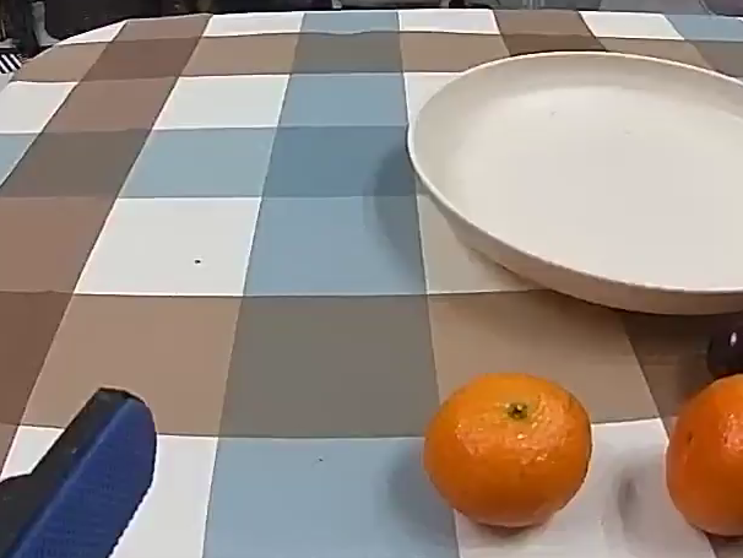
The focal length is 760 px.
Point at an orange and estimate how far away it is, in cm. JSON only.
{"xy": [504, 449], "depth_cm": 16.8}
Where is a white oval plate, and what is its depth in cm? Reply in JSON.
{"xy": [634, 183], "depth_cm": 33.0}
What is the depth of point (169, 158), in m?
0.336
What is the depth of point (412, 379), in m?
0.228
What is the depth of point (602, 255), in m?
0.282
